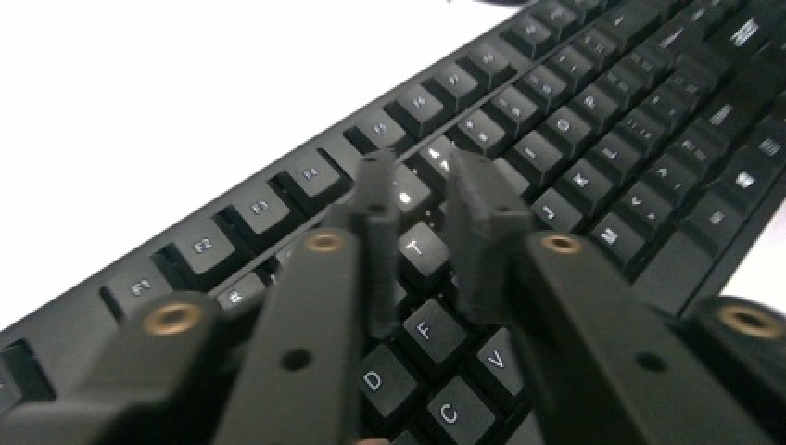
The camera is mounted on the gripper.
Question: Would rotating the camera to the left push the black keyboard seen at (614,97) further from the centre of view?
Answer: yes

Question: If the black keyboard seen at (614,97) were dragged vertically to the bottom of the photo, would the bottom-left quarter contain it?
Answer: no

